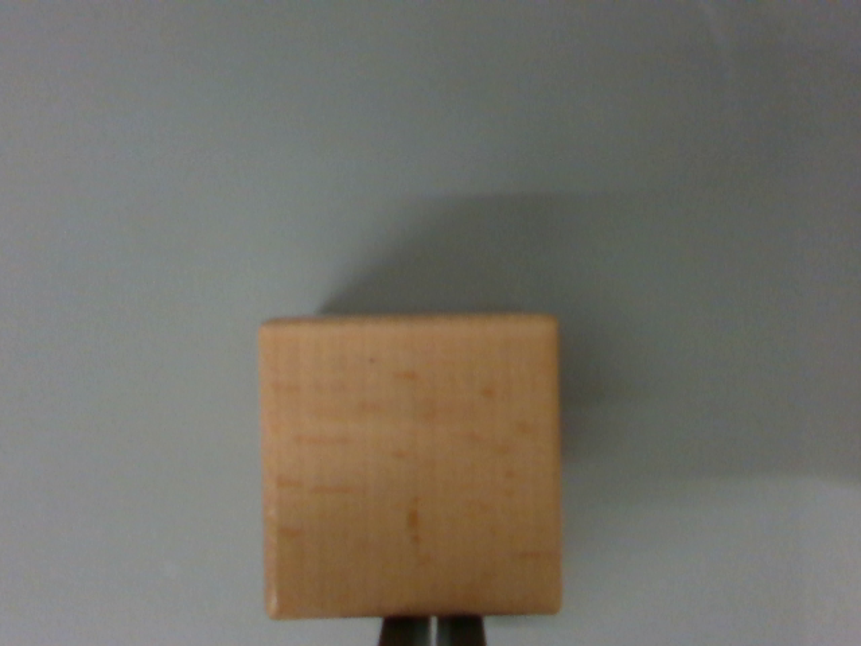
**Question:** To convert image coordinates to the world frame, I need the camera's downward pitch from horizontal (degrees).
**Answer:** 87 degrees

